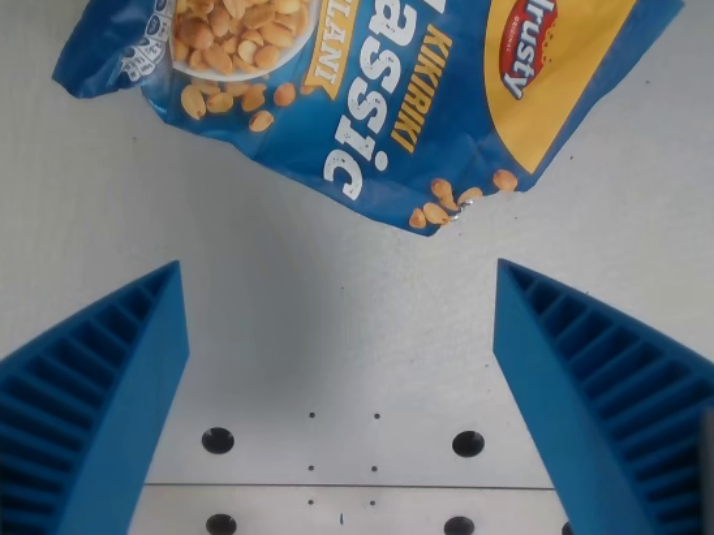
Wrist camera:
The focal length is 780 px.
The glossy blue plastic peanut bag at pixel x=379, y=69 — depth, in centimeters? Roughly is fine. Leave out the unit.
34
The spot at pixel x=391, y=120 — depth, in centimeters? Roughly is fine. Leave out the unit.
35
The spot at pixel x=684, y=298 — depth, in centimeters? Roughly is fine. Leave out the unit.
41
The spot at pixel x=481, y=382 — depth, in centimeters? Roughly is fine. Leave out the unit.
43
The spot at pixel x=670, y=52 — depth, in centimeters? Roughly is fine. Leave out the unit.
36
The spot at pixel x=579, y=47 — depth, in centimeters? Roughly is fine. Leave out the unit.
32
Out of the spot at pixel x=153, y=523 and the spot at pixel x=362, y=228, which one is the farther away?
spot at pixel x=153, y=523
